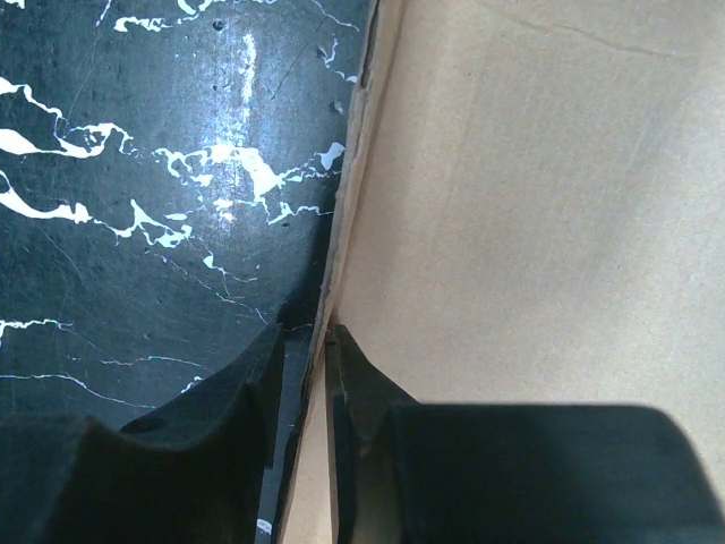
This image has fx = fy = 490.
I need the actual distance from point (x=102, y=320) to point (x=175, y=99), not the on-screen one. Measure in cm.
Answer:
7.5
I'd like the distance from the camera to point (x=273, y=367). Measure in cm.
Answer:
11.5
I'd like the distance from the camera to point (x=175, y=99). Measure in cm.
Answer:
12.9
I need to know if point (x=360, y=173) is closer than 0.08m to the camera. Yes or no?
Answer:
No
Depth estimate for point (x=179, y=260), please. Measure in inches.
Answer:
5.7
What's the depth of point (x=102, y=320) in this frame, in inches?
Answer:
6.0
